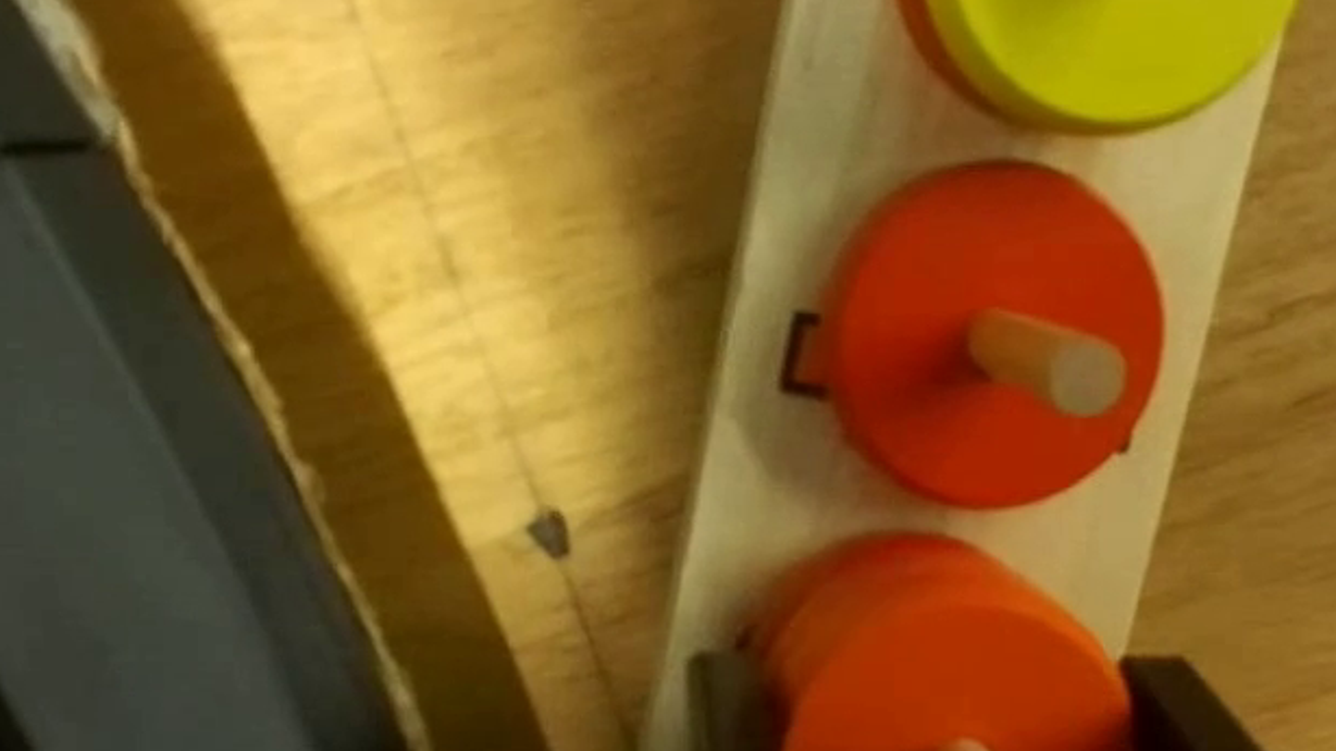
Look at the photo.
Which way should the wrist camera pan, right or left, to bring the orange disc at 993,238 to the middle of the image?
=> right
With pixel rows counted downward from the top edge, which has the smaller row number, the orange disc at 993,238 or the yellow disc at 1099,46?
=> the yellow disc
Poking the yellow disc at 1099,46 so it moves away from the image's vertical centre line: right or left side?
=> left
